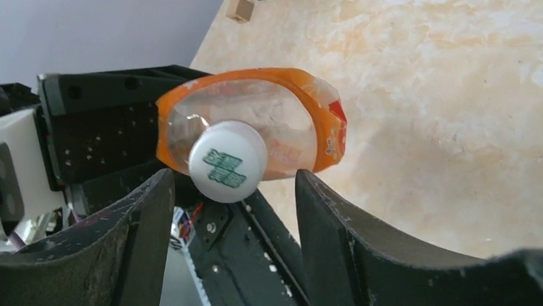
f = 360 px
<question>How far must the fingertips go to be at the white cap at (228, 152)? (Unit: cm) No need to be exact.</question>
<answer>1</answer>
